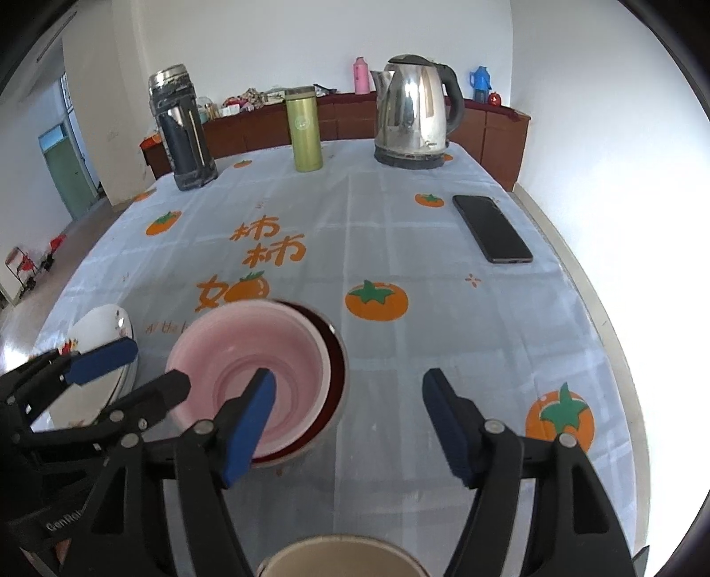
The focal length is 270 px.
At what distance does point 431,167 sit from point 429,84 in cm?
18.3

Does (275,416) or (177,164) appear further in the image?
(177,164)

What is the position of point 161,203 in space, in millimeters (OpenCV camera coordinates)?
(-463, -249, 528)

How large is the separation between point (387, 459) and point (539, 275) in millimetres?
287

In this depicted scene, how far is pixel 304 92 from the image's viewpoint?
1.283 ft

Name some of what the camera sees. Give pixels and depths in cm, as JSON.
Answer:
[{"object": "dark red bowl", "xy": [335, 360], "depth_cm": 17.2}, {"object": "pink bowl", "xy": [248, 355], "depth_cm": 21.3}]

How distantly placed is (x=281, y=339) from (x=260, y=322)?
0.021 meters

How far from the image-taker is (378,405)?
0.681 ft

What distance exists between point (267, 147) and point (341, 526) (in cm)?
247.9

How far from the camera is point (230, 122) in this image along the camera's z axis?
1.777 m

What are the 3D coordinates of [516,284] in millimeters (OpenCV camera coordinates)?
(201, -24, 279)

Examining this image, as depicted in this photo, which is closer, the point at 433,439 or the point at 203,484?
the point at 203,484

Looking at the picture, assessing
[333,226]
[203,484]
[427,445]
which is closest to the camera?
[203,484]

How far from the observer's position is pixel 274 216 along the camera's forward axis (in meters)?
0.404

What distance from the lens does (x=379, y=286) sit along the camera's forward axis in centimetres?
29.1

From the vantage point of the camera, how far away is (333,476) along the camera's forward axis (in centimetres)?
17.2

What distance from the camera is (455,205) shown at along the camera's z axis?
394mm

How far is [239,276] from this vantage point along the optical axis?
31.7 cm
